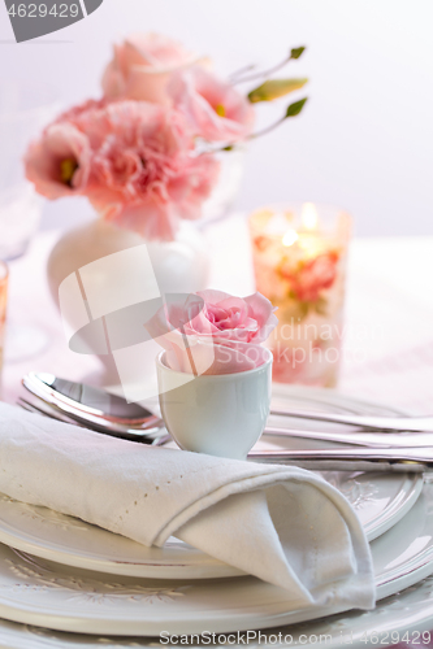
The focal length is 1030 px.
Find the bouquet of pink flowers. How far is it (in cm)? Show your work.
Pixel: (150, 135)
Edge pixels: (40, 192), (301, 52)
Apparent size = sqrt((301 - 40)^2 + (192 - 52)^2) = 296 px
Real size ≈ 16.3 cm
Distance = focal length * real size / apparent size = 1030 * 16.3 / 296 = 56.7 cm
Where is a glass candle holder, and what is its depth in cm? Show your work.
Pixel: (303, 287)
Edge pixels: (297, 205), (311, 384)
Apparent size = sqrt((311 - 297)^2 + (384 - 205)^2) = 180 px
Real size ≈ 10.4 cm
Distance = focal length * real size / apparent size = 1030 * 10.4 / 180 = 59.5 cm
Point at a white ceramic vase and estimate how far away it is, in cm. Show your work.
Pixel: (113, 239)
Edge pixels: (48, 258), (207, 269)
Apparent size = sqrt((207 - 48)^2 + (269 - 258)^2) = 159 px
Real size ≈ 9.3 cm
Distance = focal length * real size / apparent size = 1030 * 9.3 / 159 = 60.2 cm
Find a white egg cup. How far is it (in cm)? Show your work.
Pixel: (215, 408)
Edge pixels: (160, 404), (268, 412)
Apparent size = sqrt((268 - 160)^2 + (412 - 404)^2) = 108 px
Real size ≈ 4.7 cm
Distance = focal length * real size / apparent size = 1030 * 4.7 / 108 = 44.8 cm
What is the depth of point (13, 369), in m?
0.623
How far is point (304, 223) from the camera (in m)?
0.622
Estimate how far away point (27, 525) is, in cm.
42.7
